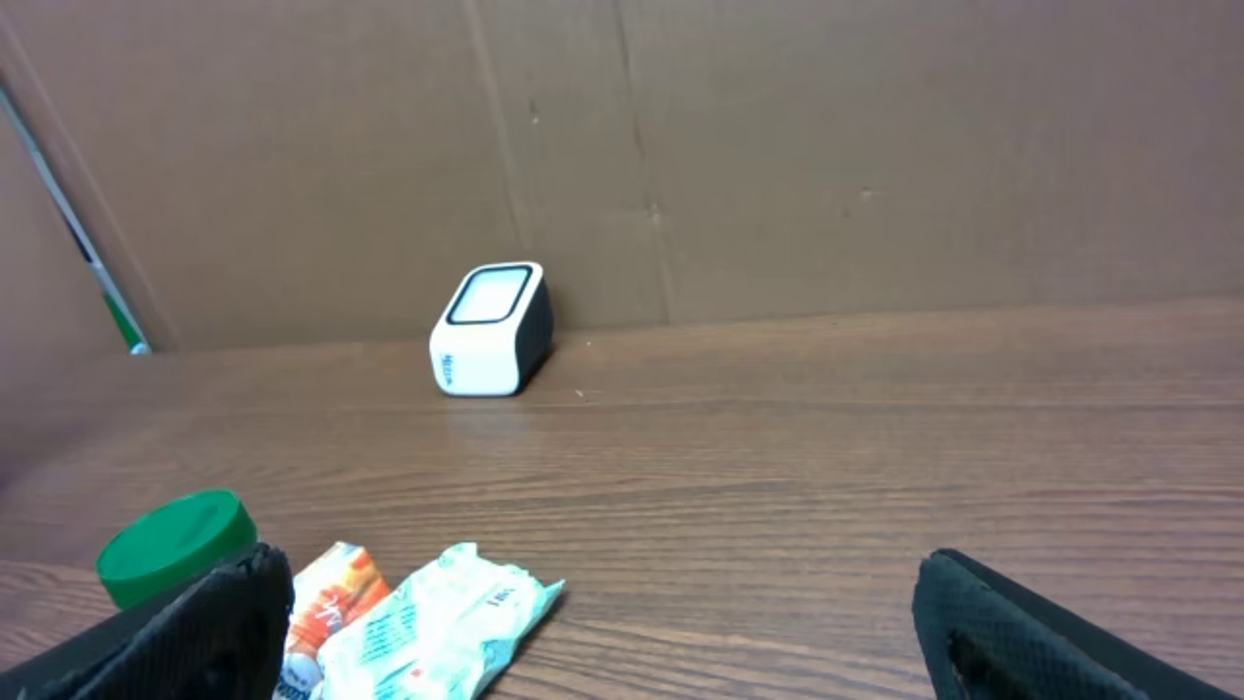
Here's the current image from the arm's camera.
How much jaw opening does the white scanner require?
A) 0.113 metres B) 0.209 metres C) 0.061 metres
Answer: A
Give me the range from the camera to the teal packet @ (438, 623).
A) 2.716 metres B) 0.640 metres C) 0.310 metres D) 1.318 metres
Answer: C
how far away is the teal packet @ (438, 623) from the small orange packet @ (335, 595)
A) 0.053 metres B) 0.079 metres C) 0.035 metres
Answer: A
